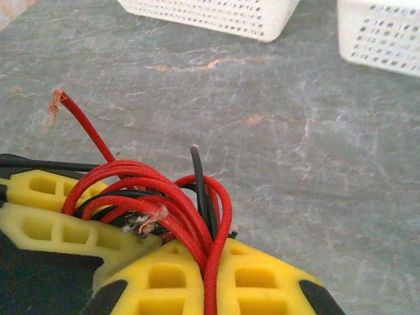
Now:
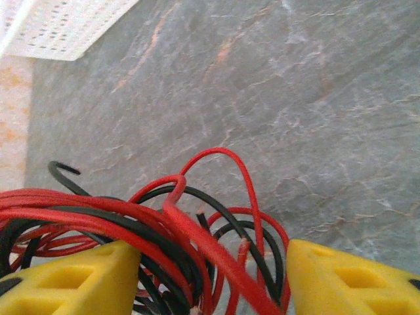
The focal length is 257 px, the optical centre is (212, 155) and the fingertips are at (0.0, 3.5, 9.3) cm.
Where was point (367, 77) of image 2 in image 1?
[320, 203]
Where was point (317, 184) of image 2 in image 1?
[259, 240]
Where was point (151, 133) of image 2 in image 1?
[161, 124]
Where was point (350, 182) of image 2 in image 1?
[277, 251]
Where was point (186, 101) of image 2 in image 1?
[206, 126]
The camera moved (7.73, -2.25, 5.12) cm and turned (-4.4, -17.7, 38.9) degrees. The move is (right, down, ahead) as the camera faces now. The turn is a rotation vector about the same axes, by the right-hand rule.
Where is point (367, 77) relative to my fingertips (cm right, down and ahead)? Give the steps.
Match in image 1: (320, 203)
Lens distortion: small
With the camera's turn undone = (320, 203) rotated by (4.4, 17.7, -38.9) degrees = (426, 67)
Shift in x = 426 - 367 = 59 px
Pixels from centre = 426 - 212 = 214 px
Depth = (focal length · move right - pixels from centre · move ahead) / shift = (257 · 7.73 - 214 · 5.12) / 59 = (1986.61 - 1095.68) / 59 = 890.93 / 59 = 15.1 cm
Right of the camera = (x - centre x) · depth / focal length = (367 - 212) · 15.1 / 257 = 9.1 cm
Down from the camera = (y - centre y) · depth / focal length = (77 - 155) · 15.1 / 257 = -4.6 cm
Offset = (right, down, depth) - fingertips = (9.1, -4.6, 15.1) - (0.0, 3.5, 9.3) = (9.1, -8.1, 5.8) cm
Between the fingers? no
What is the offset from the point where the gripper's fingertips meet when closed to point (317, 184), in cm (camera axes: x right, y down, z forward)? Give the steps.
Match in image 1: (259, 240)
Lens distortion: small
With the camera's turn undone = (259, 240) rotated by (4.4, 17.7, -38.9) degrees = (386, 148)
Shift in x = 386 - 317 = 69 px
Pixels from centre = 386 - 212 = 174 px
Depth = (focal length · move right - pixels from centre · move ahead) / shift = (257 · 7.73 - 174 · 5.12) / 69 = (1986.61 - 890.88) / 69 = 1095.73 / 69 = 15.9 cm
Right of the camera = (x - centre x) · depth / focal length = (317 - 212) · 15.9 / 257 = 6.5 cm
Down from the camera = (y - centre y) · depth / focal length = (184 - 155) · 15.9 / 257 = 1.8 cm
Offset = (right, down, depth) - fingertips = (6.5, 1.8, 15.9) - (0.0, 3.5, 9.3) = (6.5, -1.7, 6.6) cm
Between the fingers? no
